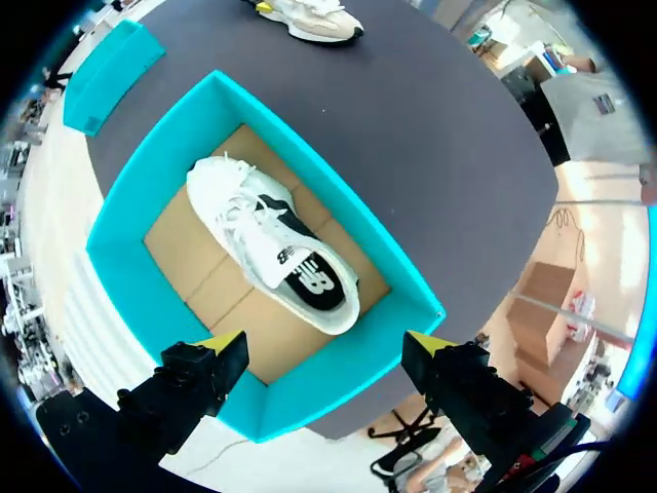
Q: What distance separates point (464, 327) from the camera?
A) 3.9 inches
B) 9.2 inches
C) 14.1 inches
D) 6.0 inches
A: C
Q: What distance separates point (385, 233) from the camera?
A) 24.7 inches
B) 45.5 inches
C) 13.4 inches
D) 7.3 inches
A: D
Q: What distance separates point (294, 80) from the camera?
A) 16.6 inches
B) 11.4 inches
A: B
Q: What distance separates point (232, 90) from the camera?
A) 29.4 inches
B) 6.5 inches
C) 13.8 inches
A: B
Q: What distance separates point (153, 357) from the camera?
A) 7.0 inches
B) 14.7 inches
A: A
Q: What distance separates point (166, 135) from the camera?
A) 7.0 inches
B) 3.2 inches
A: A
